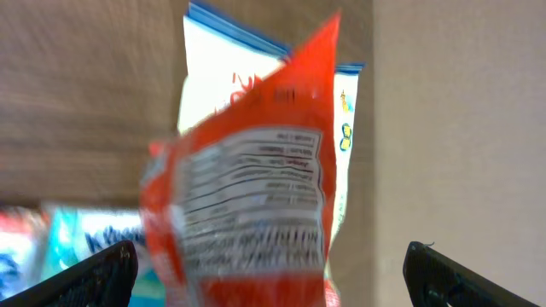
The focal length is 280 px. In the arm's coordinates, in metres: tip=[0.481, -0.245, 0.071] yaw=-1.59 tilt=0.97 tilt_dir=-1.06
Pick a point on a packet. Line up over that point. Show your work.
Packet: pixel (88, 229)
Spot straight below the gripper: (155, 220)
Gap right in the picture: about -0.032 m
Gap up in the picture: about 0.002 m
Picture right, in the arm's axes = (cos(yaw), sin(yaw)) = (cos(-1.59), sin(-1.59)) = (-0.019, -1.000)
Picture up, in the arm's axes = (-sin(yaw), cos(yaw)) = (1.000, -0.019)
Move = gap right * picture right + gap up * picture up = -0.032 * (-0.019, -1.000) + 0.002 * (1.000, -0.019) = (0.003, 0.032) m
Target = tip + move = (0.481, -0.245) + (0.003, 0.032) = (0.484, -0.213) m
Distance to move = sqrt(0.003^2 + 0.032^2) = 0.032 m
Lined up to begin with (within 0.02 m)? 0.032 >= 0.02, so no
